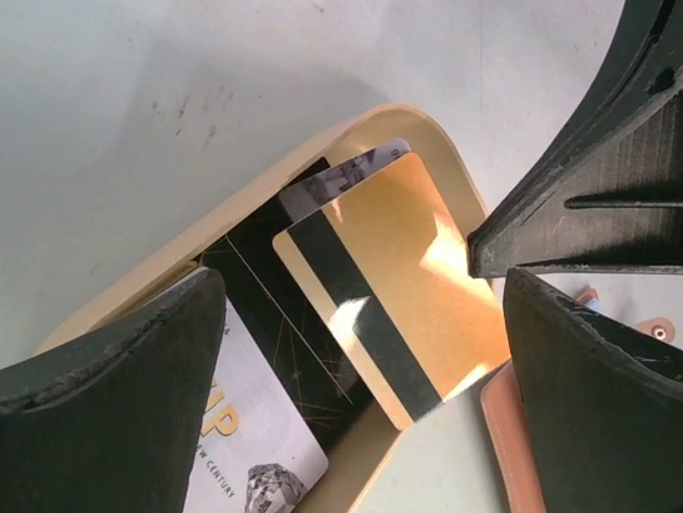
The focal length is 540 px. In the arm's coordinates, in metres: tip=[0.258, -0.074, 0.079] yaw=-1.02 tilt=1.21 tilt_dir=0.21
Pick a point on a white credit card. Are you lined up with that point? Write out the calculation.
White credit card: at (261, 464)
Going straight down, the gripper lands at: (319, 284)
Gap right in the image: about -0.001 m
Gap up in the image: about -0.057 m
Image right, in the arm's axes = (cos(yaw), sin(yaw)) = (cos(-1.02), sin(-1.02)) = (0.523, -0.852)
Image up, in the arm's axes = (-sin(yaw), cos(yaw)) = (0.852, 0.523)
Move = gap right * image right + gap up * image up = -0.001 * (0.523, -0.852) + (-0.057) * (0.852, 0.523) = (-0.049, -0.029) m
Goal = tip + move = (0.258, -0.074) + (-0.049, -0.029) = (0.209, -0.103) m
Distance to move = sqrt((-0.049)^2 + (-0.029)^2) = 0.057 m
Lined up (within 0.02 m)? 0.057 >= 0.02, so no
